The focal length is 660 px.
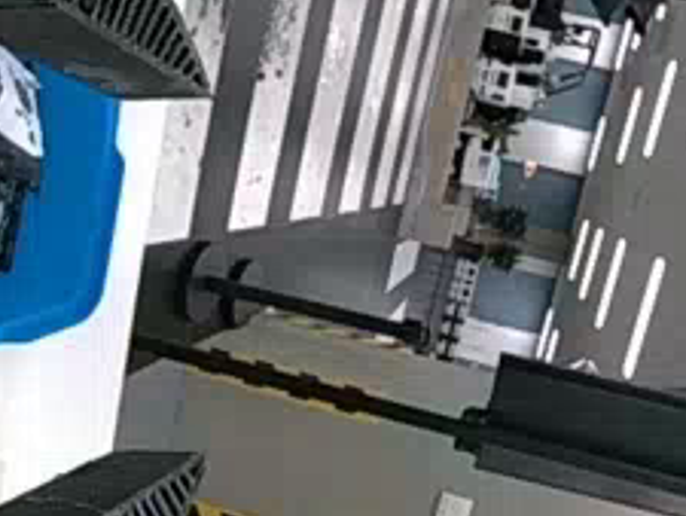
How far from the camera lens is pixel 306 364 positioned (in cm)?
276.4

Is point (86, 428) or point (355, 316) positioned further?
point (355, 316)

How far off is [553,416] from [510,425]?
0.389ft

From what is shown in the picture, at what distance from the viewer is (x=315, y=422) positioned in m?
2.619

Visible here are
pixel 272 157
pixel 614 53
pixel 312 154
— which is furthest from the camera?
pixel 614 53

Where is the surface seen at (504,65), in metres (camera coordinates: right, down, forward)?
(2.310, -2.746, 9.240)

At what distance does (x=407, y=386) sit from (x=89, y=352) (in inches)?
88.08

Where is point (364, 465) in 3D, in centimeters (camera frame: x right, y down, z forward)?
(8.9, 81.6, 258.5)

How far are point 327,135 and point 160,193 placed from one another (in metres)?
1.670

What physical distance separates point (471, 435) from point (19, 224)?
141.2 centimetres

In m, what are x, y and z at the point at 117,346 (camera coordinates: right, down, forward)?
(-0.220, 0.089, 0.693)

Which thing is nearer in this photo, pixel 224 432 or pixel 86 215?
pixel 86 215

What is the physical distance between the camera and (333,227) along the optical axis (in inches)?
175.46

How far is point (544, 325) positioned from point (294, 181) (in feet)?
32.187

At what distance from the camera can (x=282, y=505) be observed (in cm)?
269.6

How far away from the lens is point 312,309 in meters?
2.637

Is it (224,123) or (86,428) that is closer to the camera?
(86,428)

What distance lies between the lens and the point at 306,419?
262.8 cm

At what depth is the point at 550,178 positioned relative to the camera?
11.949 m

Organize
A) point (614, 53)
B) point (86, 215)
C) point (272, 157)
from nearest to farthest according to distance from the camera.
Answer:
point (86, 215) < point (272, 157) < point (614, 53)

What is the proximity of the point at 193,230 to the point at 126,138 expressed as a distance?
6.433 ft

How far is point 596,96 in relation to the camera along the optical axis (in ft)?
37.621

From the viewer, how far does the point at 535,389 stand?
1.737 m
